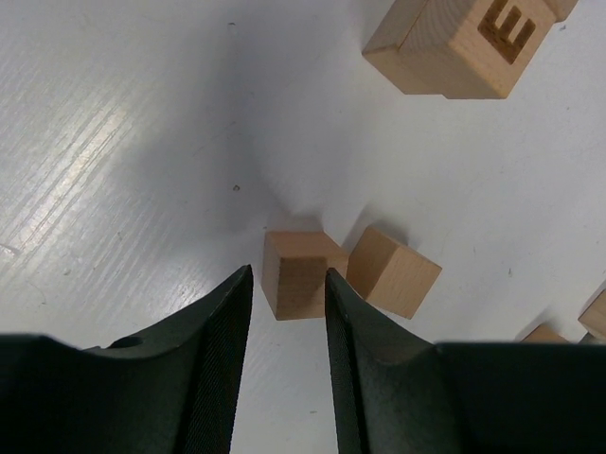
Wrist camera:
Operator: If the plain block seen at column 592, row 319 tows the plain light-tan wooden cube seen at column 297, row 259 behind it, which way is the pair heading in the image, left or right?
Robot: right
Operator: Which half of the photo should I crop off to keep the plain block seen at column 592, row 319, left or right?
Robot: left
